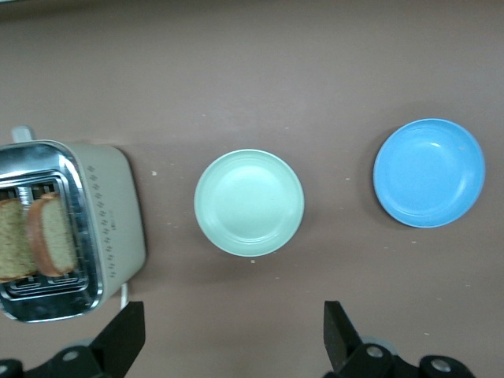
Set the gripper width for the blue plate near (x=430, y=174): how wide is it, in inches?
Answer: 7.9 in
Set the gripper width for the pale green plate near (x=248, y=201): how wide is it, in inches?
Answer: 7.9 in
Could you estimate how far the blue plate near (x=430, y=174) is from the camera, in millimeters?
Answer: 563 mm
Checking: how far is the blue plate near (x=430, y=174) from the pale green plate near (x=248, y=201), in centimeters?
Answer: 34.2 cm
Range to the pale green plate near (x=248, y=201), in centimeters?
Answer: 57.8 cm
